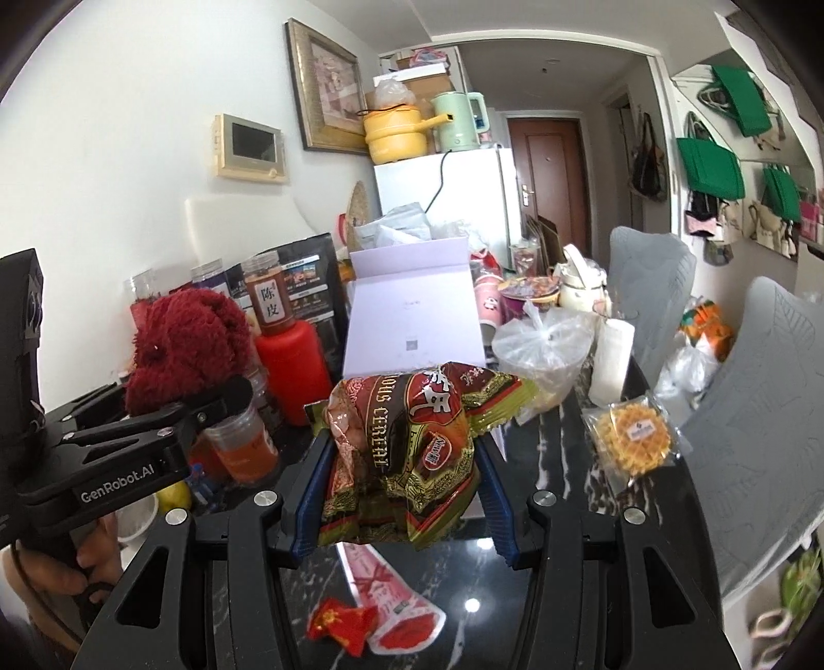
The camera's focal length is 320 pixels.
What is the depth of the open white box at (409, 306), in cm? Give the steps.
Physical size ≈ 22.2 cm
Endpoints: (350, 312), (475, 301)
Size in pixels = √((475 - 350)² + (312 - 301)²) = 125 px
Depth = focal length · physical size / size in pixels = 320 · 22.2 / 125 = 56.8 cm
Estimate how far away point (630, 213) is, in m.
2.240
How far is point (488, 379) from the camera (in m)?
0.103
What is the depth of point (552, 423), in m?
0.402
